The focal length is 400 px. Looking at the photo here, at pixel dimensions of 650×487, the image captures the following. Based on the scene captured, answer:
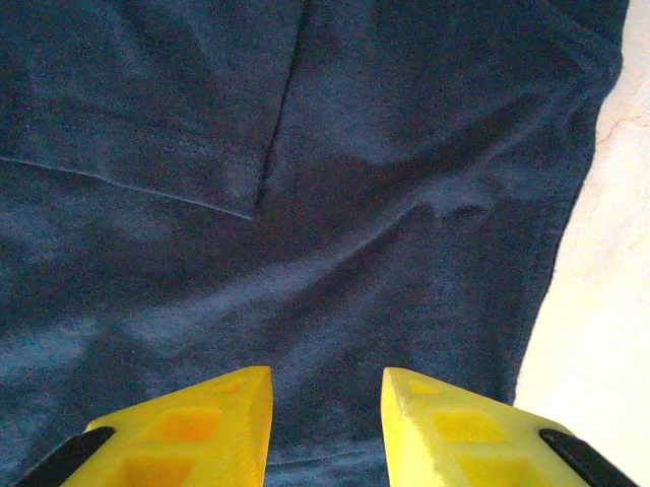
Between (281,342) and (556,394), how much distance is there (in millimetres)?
121

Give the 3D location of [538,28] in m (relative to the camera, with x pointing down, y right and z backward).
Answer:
(-0.074, 0.075, -0.136)

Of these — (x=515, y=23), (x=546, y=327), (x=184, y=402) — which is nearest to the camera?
(x=184, y=402)

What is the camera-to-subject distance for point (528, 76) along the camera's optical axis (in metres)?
0.14

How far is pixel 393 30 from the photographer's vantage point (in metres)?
0.13

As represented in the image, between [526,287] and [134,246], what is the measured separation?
154 millimetres

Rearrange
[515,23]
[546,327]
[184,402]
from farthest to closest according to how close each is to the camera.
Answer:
[546,327] → [515,23] → [184,402]

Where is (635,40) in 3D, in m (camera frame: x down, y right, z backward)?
(-0.071, 0.110, -0.139)

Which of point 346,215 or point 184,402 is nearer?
point 184,402

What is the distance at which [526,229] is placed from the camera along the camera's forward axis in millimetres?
152

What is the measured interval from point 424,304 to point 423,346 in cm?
1.8

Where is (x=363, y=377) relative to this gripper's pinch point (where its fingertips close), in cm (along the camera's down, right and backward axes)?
(2.2, 1.5, -7.2)

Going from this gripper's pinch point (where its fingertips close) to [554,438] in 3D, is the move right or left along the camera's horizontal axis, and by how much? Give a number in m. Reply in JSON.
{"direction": "right", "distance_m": 0.035}

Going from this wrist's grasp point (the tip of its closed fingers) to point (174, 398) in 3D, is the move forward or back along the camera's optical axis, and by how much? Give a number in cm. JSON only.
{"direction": "back", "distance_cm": 2.0}

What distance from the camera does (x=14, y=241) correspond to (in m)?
0.15

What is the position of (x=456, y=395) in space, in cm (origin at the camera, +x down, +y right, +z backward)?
(2.9, 2.5, -7.6)

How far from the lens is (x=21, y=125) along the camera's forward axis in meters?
0.14

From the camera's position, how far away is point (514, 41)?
13.6 centimetres

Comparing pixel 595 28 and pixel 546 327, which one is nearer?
pixel 595 28

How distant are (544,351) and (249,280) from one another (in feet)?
0.42

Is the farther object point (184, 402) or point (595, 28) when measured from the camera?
point (595, 28)

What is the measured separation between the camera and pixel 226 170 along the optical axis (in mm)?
144

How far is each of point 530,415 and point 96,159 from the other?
0.492 ft

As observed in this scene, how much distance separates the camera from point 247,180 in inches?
5.74

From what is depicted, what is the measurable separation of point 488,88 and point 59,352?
7.55 inches

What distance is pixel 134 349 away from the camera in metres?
0.16

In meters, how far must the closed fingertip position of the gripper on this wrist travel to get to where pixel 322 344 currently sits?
0.07
